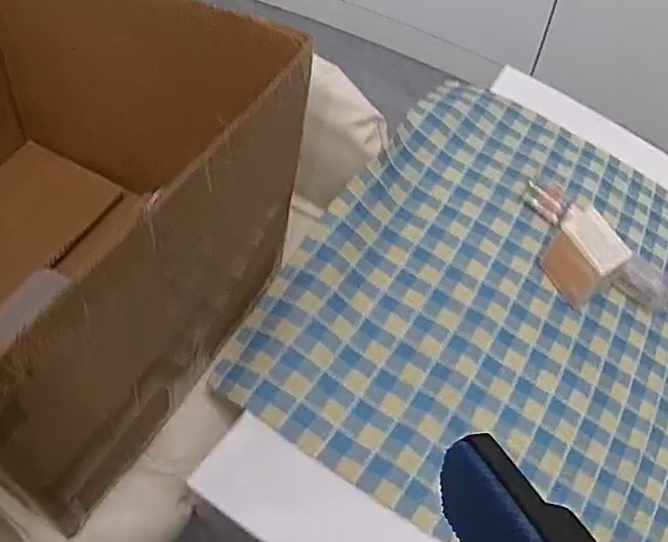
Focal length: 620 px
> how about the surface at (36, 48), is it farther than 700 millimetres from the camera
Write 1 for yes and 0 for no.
0
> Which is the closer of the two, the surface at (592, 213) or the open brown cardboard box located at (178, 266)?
The open brown cardboard box located at (178, 266).
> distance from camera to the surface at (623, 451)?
About 409 millimetres.
